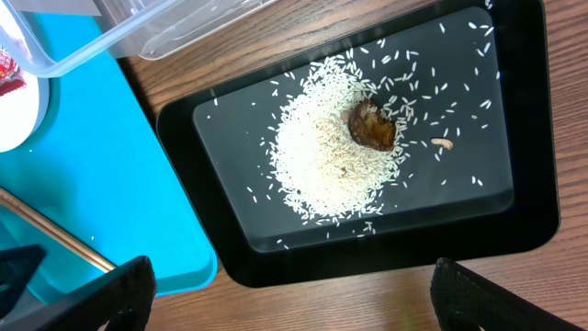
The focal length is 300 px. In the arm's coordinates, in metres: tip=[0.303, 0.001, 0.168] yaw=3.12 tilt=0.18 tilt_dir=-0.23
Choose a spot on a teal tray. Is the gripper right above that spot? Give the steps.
Teal tray: at (88, 170)
Spot straight below the gripper: (328, 129)
Gap right in the image ≈ -0.258 m
Gap up in the image ≈ -0.061 m
Image right, in the arm's axes = (cos(yaw), sin(yaw)) = (cos(3.12), sin(3.12)) = (-1.000, 0.022)
Image up, in the arm's axes = (-sin(yaw), cos(yaw)) = (-0.022, -1.000)
Move = gap right × image right + gap up × image up = -0.258 × (-1.000, 0.022) + (-0.061) × (-0.022, -1.000) = (0.259, 0.055) m
Target = tip + move = (0.303, 0.001) + (0.259, 0.055) = (0.562, 0.056) m
Length of the move = √(0.259² + 0.055²) = 0.265 m
Lined up (within 0.02 m)? 0.265 ≥ 0.02, so no
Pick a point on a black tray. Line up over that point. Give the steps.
Black tray: at (497, 220)
Spot straight below the gripper: (328, 129)
Gap right in the image ≈ 0.145 m
Gap up in the image ≈ -0.070 m
Image right, in the arm's axes = (cos(yaw), sin(yaw)) = (cos(3.12), sin(3.12)) = (-1.000, 0.022)
Image up, in the arm's axes = (-sin(yaw), cos(yaw)) = (-0.022, -1.000)
Move = gap right × image right + gap up × image up = 0.145 × (-1.000, 0.022) + (-0.070) × (-0.022, -1.000) = (-0.143, 0.073) m
Target = tip + move = (0.303, 0.001) + (-0.143, 0.073) = (0.160, 0.074) m
Length of the move = √((-0.143)² + 0.073²) = 0.161 m
Lined up already (within 0.02 m)? 0.161 ≥ 0.02, so no
